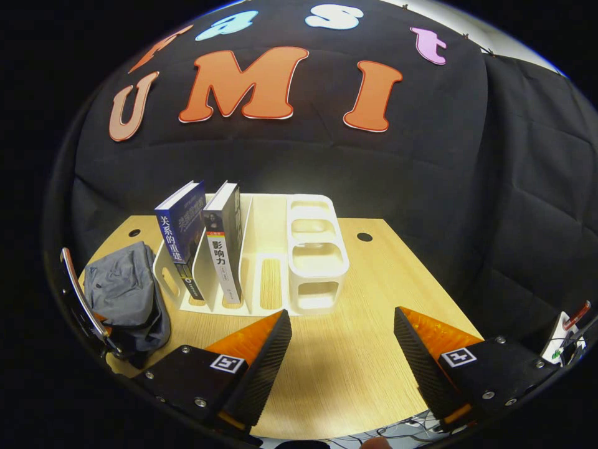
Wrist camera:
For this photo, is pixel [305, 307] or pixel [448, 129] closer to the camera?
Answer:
Pixel [305, 307].
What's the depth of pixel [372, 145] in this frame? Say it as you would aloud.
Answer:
Fifty-eight centimetres.
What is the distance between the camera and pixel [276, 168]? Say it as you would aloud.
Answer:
Sixty-two centimetres.
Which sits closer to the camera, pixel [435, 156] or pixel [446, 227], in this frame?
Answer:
Pixel [435, 156].
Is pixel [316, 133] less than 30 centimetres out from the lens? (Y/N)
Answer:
N.
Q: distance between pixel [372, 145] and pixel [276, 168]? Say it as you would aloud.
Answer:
Thirty-two centimetres.
